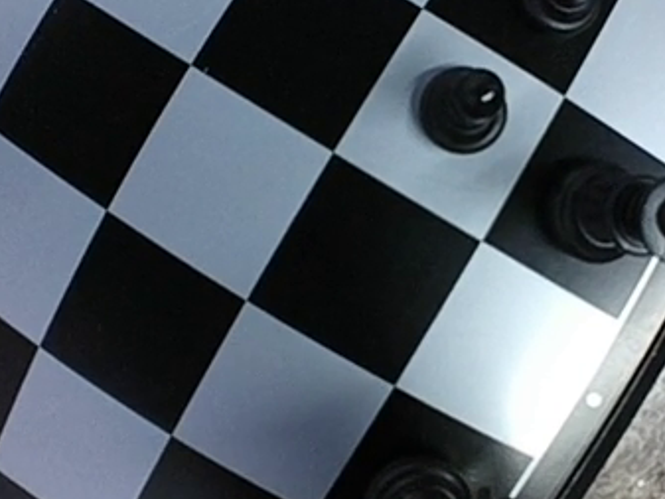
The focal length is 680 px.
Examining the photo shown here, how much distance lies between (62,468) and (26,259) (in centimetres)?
4.3

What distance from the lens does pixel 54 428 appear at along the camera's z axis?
0.129 m

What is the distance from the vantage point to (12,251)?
0.415 ft

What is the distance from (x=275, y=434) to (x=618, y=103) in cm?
9.1

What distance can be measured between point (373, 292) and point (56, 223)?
6.3cm

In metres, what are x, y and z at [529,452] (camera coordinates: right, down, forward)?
(0.037, 0.040, 0.125)

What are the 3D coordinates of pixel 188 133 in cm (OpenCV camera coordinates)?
(-2.7, -2.1, 12.3)

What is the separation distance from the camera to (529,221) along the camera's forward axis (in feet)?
0.399

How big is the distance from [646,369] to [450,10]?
3.16 inches

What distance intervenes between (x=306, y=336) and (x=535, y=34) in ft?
0.232

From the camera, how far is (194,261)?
4.91 inches

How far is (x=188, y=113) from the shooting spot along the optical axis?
123 mm

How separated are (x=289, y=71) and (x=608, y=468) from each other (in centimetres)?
11.1

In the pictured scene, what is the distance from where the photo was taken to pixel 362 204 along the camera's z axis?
0.122 meters

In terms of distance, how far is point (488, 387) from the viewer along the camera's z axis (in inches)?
4.90

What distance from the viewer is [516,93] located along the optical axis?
0.120 meters

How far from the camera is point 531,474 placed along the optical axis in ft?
0.412

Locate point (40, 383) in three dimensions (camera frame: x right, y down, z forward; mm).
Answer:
(-60, 28, 129)
